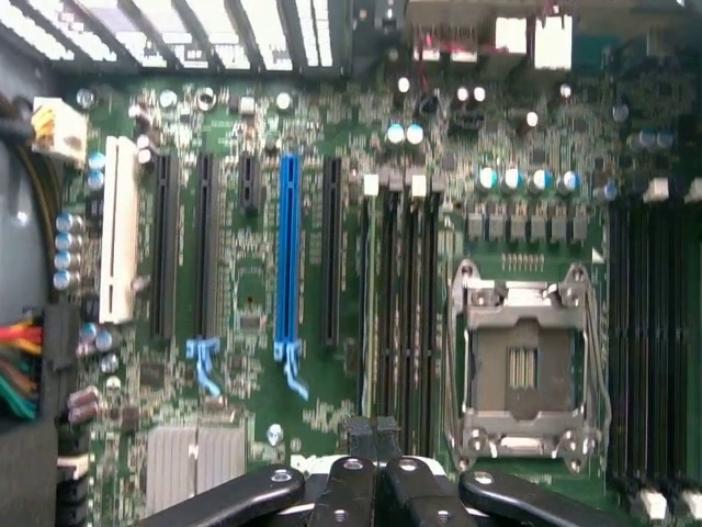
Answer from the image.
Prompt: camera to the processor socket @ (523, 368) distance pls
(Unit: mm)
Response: I'd estimate 212 mm.

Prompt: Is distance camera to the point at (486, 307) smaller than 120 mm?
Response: no

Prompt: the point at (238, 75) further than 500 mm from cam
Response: no

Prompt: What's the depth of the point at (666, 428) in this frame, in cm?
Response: Its depth is about 21.0 cm.

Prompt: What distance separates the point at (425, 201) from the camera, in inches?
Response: The camera is 8.2 in from the point at (425, 201).

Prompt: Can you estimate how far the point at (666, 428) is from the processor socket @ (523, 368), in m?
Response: Best guess: 0.076 m.

